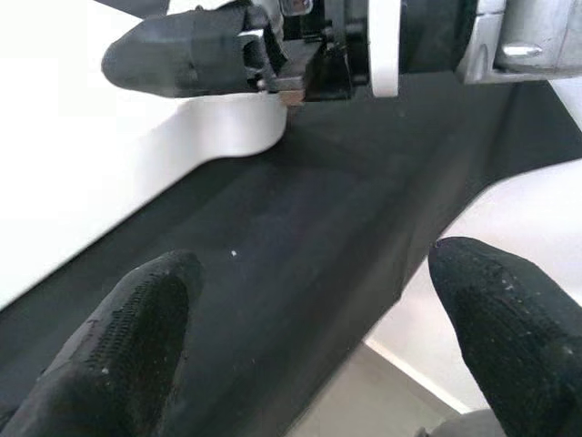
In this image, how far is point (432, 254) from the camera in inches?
3.95

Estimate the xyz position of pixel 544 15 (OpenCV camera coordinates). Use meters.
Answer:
(0.077, -0.062, 0.111)

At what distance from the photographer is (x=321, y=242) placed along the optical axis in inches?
7.74

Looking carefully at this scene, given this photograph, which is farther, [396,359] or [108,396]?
[396,359]

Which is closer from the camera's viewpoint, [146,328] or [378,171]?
[146,328]

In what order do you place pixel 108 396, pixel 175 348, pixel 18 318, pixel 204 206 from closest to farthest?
pixel 108 396, pixel 175 348, pixel 18 318, pixel 204 206

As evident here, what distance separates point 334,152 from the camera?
0.800 feet

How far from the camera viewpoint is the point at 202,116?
7.69 inches

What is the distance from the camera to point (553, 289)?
0.225ft

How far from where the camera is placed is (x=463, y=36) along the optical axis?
122 millimetres

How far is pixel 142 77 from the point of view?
14.3 centimetres

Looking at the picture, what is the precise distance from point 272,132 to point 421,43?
0.381ft

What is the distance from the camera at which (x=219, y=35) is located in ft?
0.406

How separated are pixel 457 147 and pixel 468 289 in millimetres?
208

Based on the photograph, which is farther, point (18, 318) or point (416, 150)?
point (416, 150)

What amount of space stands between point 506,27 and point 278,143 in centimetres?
15.1

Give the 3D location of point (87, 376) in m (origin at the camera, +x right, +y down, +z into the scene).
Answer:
(-0.032, 0.024, 0.058)

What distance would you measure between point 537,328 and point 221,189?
178 mm

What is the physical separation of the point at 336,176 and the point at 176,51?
0.124 meters

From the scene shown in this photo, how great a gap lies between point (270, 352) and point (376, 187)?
11.8 centimetres

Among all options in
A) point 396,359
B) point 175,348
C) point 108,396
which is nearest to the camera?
point 108,396

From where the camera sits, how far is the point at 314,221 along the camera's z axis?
0.205 metres

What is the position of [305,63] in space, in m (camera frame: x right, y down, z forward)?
(0.004, -0.056, 0.130)
